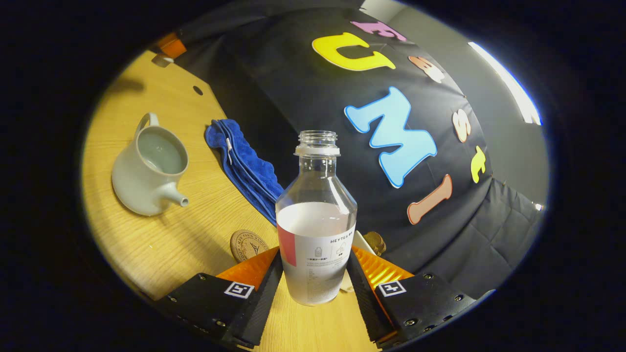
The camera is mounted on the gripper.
What's the distance to the spot at pixel 266,101 from the camera position?
Answer: approximately 18.9 inches
Let me check the distance from the coaster at 247,245 to the toaster at 374,242.
Answer: approximately 15.0 inches
What is the depth value of the coaster at 247,245?
Answer: approximately 8.2 inches
Is the toaster at 374,242 further away from the camera than the spot at pixel 220,267? Yes or no?
Answer: yes
